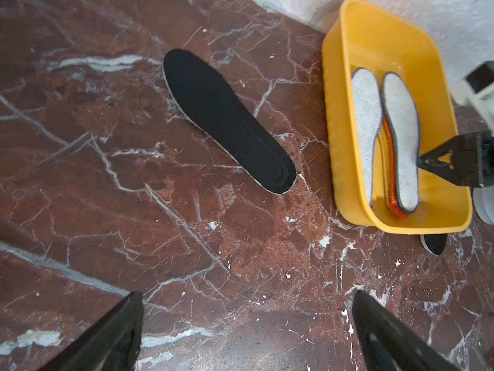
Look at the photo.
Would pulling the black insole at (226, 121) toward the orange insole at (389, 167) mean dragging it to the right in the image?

yes

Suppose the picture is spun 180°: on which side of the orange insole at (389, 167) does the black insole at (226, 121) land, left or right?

right

